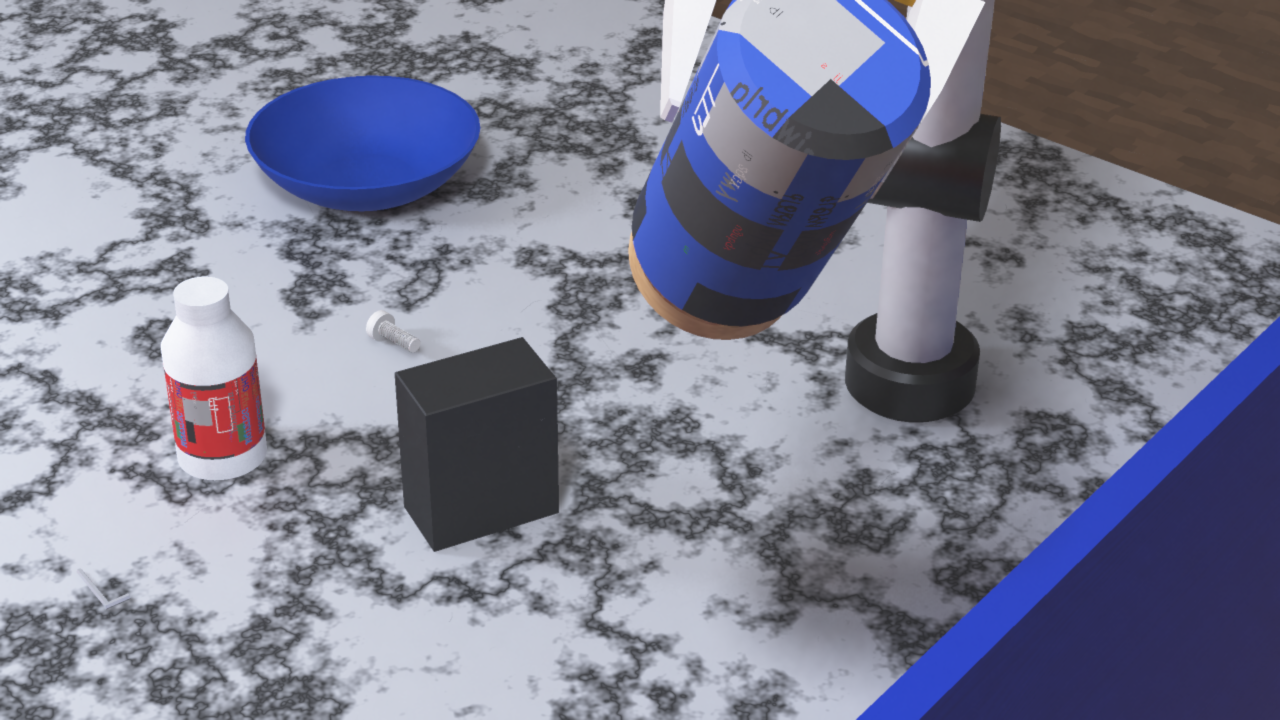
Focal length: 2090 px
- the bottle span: 0.4 feet
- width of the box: 0.3 feet
